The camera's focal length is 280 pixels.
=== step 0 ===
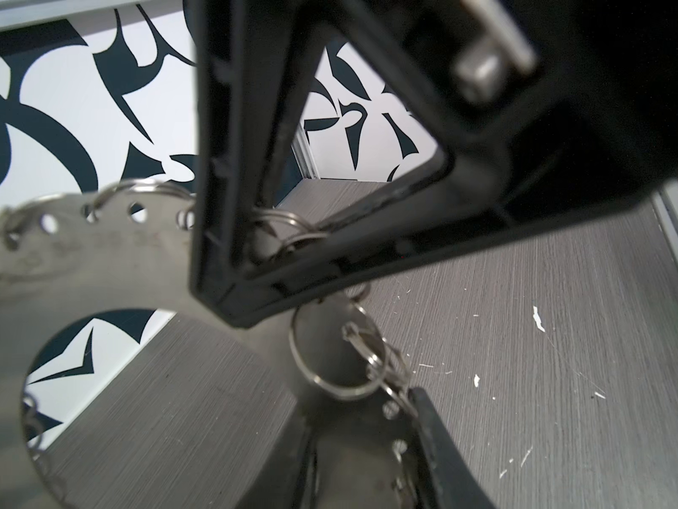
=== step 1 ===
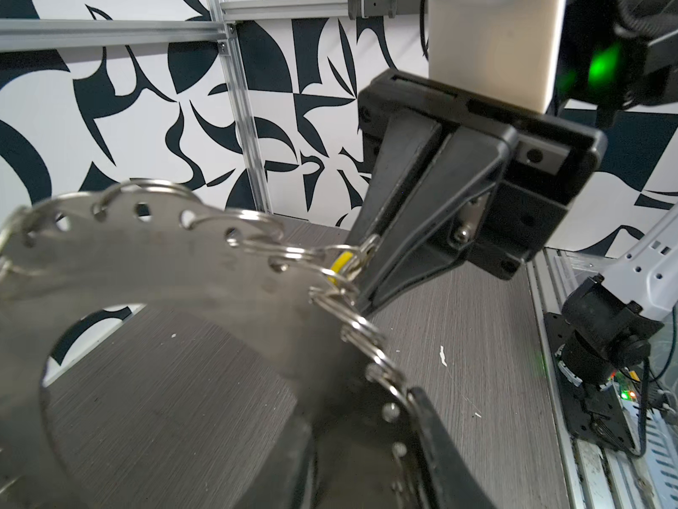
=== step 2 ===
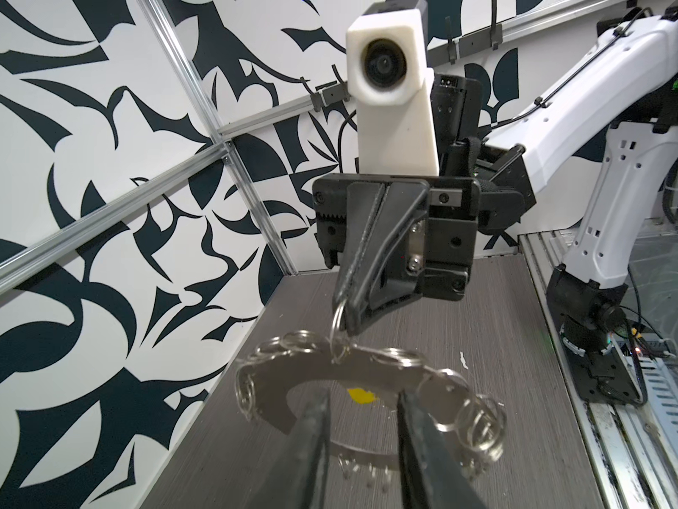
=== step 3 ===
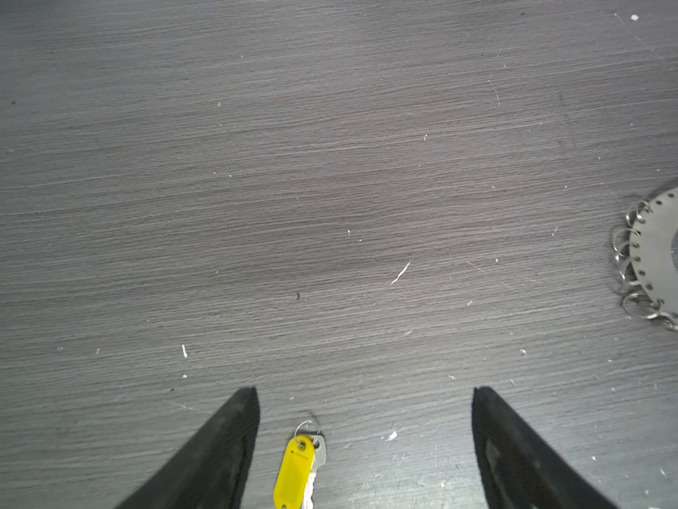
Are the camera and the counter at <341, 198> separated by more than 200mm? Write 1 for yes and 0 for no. 1
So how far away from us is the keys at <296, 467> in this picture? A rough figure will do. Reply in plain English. Estimated at 217mm.
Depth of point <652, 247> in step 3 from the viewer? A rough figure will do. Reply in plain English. 224mm from the camera.
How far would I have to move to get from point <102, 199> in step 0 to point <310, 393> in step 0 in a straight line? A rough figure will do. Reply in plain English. Just about 63mm.
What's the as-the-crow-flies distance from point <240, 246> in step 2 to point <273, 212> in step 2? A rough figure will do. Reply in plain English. Close to 142mm.
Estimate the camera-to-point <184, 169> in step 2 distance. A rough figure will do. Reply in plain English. The depth is 693mm.
